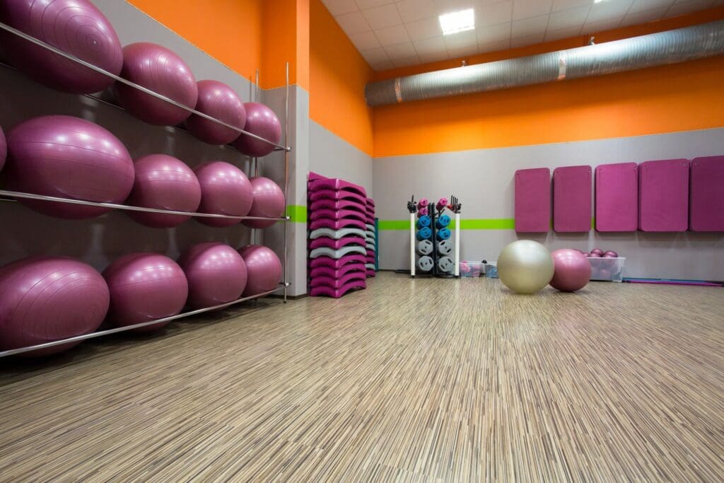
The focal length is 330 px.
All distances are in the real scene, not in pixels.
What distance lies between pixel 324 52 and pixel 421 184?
2.81 metres

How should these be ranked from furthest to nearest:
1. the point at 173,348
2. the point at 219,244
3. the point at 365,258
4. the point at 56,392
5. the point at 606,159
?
the point at 606,159 > the point at 365,258 > the point at 219,244 > the point at 173,348 > the point at 56,392

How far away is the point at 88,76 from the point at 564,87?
6.29 meters

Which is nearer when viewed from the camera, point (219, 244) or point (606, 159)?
point (219, 244)

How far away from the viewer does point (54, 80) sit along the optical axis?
5.43 feet

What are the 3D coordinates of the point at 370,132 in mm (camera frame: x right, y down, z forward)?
(175, -2162, 6512)

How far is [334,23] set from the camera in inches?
196

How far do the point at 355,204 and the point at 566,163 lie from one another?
390 centimetres

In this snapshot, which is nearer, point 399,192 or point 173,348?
point 173,348

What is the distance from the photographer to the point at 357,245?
12.9 feet

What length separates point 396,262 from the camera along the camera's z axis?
6410mm

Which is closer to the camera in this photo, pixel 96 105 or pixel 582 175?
pixel 96 105

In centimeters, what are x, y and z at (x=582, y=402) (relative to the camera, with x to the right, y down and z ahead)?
(83, 61, 123)

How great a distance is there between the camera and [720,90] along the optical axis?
15.6 feet

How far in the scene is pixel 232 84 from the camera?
10.5ft

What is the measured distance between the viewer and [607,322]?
245 centimetres

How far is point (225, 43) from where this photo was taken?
3111 millimetres

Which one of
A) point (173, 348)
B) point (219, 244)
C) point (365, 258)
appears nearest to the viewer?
point (173, 348)

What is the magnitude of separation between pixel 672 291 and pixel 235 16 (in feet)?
19.4

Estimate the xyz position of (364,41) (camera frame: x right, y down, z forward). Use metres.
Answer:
(0.04, -3.33, 5.46)

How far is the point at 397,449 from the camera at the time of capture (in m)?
0.95

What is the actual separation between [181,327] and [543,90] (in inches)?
246

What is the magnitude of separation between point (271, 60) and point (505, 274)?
353 cm
